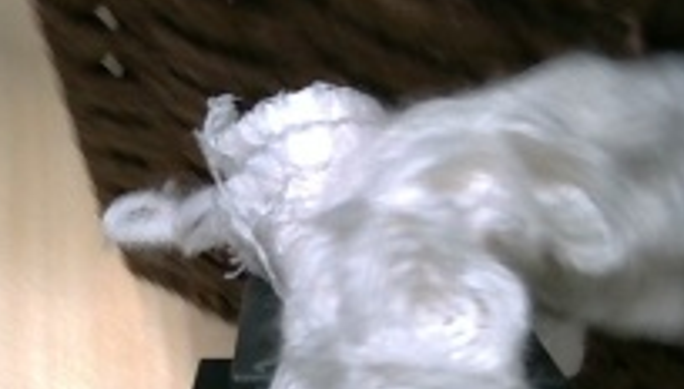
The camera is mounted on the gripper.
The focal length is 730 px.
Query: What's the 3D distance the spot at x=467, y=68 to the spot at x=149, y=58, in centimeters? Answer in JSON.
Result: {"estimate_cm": 5.9}
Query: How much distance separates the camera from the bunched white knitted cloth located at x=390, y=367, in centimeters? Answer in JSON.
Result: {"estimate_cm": 6.5}
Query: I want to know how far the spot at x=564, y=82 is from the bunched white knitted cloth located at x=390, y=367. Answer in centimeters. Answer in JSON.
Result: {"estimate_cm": 2.9}
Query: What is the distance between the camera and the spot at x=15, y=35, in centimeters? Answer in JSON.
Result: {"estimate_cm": 22.0}
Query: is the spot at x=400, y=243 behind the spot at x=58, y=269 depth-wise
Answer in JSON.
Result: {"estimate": false}
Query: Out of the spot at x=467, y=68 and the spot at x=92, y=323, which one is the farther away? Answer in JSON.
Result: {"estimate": "spot at x=92, y=323"}
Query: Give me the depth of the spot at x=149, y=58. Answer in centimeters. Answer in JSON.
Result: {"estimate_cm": 11.3}
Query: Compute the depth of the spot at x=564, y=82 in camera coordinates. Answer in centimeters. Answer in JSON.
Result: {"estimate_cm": 6.6}
